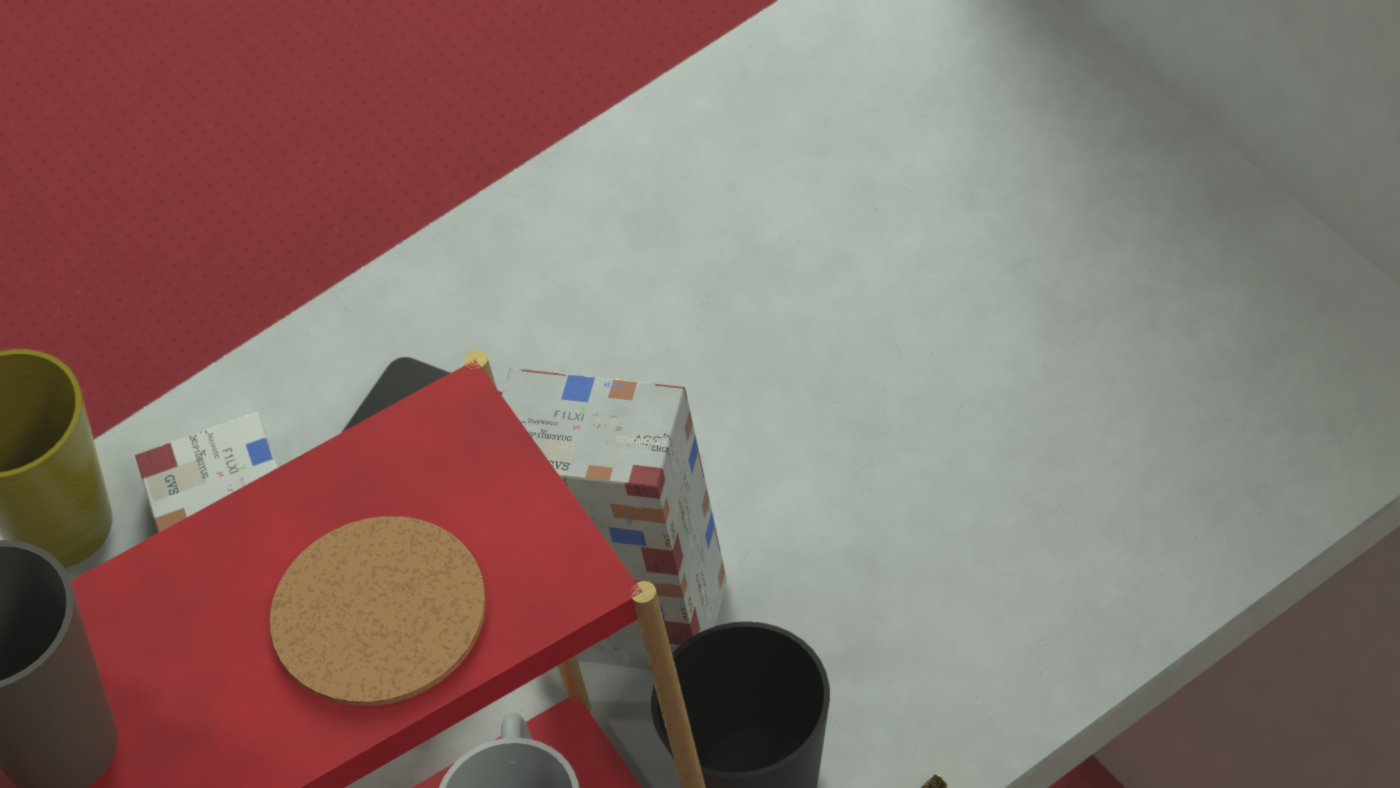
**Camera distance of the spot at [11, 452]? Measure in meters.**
1.86 m.

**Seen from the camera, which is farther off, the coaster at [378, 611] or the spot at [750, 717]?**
The spot at [750, 717].

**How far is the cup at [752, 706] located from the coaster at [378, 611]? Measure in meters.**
0.35 m.

